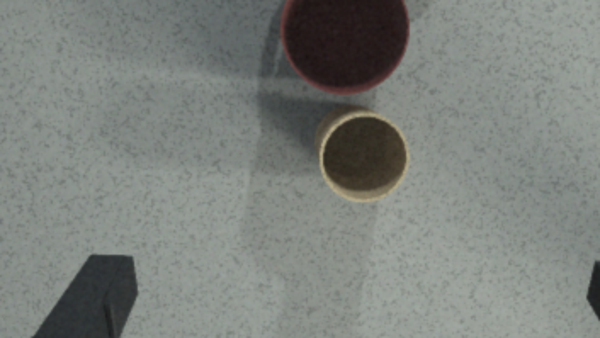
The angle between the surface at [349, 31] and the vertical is 90 deg.
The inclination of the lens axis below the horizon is 80 deg.
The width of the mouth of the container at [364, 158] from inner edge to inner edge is 2.1 inches.
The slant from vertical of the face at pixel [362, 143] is 90 deg.
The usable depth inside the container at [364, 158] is 3.0 inches.
